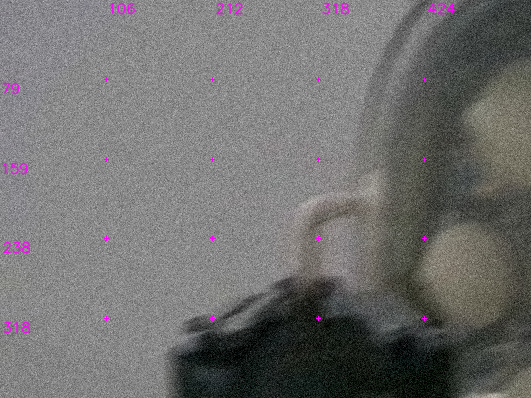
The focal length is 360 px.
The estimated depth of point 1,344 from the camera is 43.3 cm.
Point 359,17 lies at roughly 49.7 cm from the camera.
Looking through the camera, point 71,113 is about 45.6 cm away.
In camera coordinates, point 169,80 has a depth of 47.4 cm.
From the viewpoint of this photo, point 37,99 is 45.2 cm away.
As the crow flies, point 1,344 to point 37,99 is 29.6 cm.
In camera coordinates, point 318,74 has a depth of 49.1 cm.
